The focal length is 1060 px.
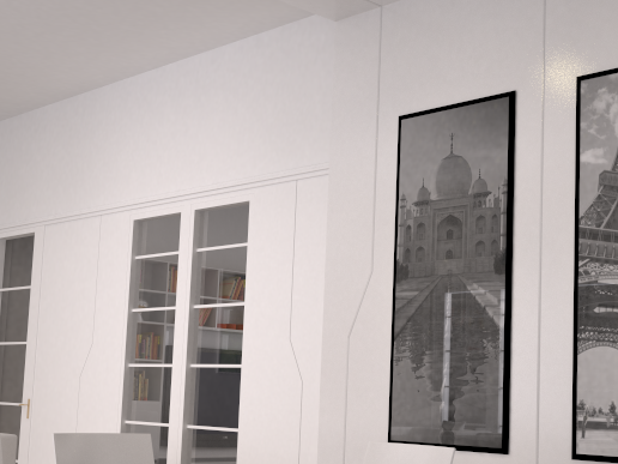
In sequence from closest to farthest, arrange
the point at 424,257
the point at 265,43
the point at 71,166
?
the point at 424,257
the point at 265,43
the point at 71,166

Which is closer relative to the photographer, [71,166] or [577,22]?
[577,22]

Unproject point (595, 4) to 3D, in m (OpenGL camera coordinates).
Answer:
(1.35, 1.07, -4.98)

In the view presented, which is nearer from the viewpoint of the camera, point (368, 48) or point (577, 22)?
point (577, 22)

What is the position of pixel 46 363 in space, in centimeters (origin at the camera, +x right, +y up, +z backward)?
(-212, -107, -865)

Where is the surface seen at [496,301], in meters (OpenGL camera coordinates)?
(0.92, -0.34, -5.14)

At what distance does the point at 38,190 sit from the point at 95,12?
2618 millimetres

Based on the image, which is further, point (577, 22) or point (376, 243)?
point (376, 243)

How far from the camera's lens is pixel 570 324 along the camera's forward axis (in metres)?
4.83

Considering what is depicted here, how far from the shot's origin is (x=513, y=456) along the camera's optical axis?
4.96 metres

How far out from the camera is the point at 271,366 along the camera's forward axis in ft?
21.6

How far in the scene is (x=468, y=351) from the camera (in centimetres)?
523

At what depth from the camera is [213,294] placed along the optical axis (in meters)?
7.20

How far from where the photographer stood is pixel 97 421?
7.97 metres

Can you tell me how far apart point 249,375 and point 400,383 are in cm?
148

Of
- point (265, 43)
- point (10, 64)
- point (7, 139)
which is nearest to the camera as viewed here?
point (265, 43)

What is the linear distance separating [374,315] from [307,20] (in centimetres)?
209

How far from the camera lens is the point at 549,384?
4.87 metres

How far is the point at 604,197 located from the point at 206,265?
327 centimetres

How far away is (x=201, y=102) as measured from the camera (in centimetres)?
753

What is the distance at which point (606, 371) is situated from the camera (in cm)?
463

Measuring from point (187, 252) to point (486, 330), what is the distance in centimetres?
285

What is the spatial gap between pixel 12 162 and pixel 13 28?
2468mm
